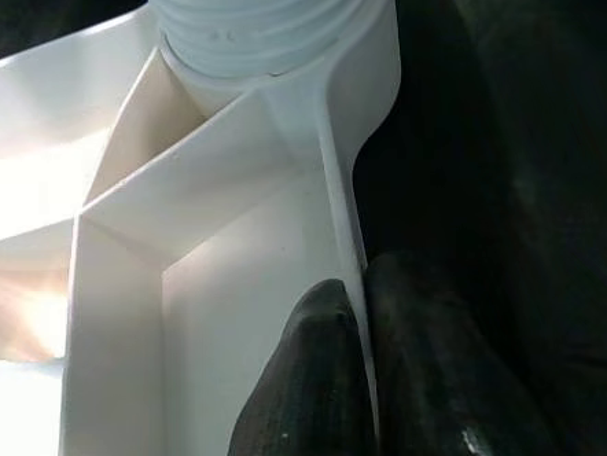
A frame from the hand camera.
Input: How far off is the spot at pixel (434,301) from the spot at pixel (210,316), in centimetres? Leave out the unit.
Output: 7.8
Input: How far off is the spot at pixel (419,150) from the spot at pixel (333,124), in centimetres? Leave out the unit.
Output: 2.4
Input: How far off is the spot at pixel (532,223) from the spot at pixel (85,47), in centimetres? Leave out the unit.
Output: 12.5
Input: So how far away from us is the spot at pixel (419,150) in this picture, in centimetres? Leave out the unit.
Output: 12.7
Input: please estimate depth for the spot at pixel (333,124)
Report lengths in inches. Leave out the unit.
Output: 4.5
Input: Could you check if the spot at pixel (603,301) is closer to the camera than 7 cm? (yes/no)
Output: no
